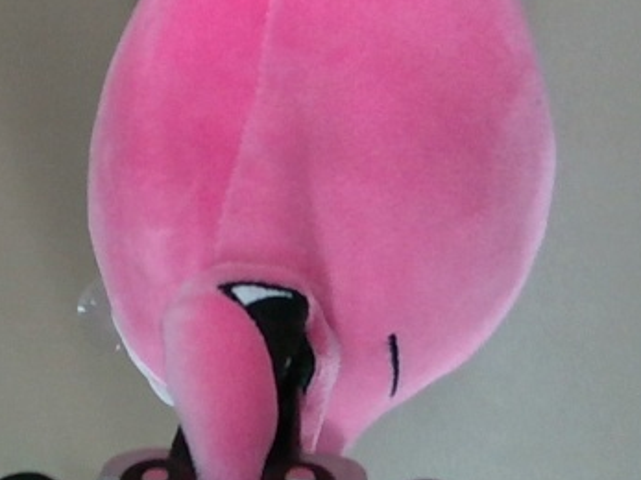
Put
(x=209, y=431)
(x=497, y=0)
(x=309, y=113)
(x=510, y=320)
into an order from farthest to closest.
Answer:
(x=510, y=320)
(x=497, y=0)
(x=309, y=113)
(x=209, y=431)

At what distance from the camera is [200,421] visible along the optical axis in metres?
0.12

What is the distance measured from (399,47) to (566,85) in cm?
15.9

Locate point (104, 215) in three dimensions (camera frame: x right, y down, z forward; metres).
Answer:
(-0.048, -0.006, 0.157)

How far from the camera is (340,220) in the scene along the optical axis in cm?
14.6

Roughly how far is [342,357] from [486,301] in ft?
0.15

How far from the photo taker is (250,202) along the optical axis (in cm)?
14.0

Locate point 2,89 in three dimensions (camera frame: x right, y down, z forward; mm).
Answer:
(-152, -72, 332)

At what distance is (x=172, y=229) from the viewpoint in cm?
14.4

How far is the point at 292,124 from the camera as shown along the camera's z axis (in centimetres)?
14.5

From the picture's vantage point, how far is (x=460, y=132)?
0.528 feet

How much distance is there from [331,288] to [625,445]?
32.9cm

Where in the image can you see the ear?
(222, 455)

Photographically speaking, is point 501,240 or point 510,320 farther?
point 510,320

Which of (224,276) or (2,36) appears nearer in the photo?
(224,276)

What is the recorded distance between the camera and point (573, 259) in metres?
0.34

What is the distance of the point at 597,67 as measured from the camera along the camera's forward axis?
28.3cm

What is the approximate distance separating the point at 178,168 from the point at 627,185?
23.3 cm
